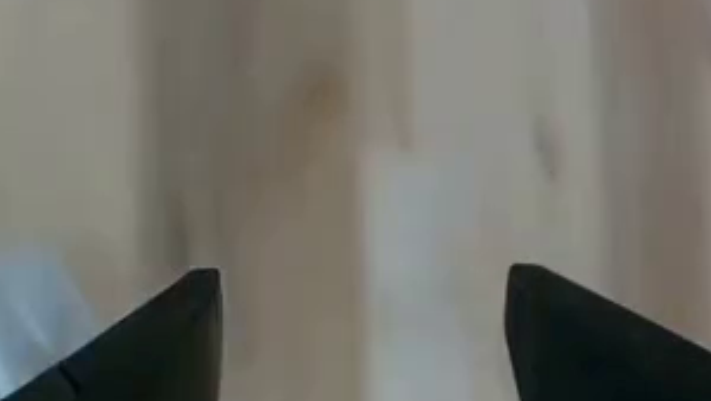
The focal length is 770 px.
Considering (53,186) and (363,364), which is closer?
(53,186)

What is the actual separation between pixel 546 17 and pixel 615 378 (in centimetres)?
25.1

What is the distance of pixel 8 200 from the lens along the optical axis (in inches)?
7.33

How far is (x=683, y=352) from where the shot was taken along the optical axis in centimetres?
8.1

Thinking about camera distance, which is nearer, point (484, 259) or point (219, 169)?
point (484, 259)

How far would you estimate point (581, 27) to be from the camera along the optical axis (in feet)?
1.002

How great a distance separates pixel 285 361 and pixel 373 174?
86mm

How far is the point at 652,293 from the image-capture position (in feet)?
0.975

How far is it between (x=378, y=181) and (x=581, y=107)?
84mm

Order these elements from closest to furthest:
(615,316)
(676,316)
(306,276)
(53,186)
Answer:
(615,316) < (53,186) < (676,316) < (306,276)

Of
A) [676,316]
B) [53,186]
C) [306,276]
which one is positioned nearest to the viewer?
[53,186]

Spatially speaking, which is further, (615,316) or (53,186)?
(53,186)

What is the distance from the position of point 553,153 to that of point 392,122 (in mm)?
64

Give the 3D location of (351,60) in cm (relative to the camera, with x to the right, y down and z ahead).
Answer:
(-0.2, -5.9, 32.2)

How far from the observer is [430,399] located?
0.310 m

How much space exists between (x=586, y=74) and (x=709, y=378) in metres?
0.246

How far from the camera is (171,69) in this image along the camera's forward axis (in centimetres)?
33.6

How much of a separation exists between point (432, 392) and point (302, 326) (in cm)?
5.8

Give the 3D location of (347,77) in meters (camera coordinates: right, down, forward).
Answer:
(-0.004, -0.052, 0.322)

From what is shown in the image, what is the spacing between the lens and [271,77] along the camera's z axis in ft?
1.075

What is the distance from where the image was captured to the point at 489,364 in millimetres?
306

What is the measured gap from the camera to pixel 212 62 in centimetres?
33.3

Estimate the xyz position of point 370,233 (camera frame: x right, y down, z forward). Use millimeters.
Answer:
(6, 13, 317)
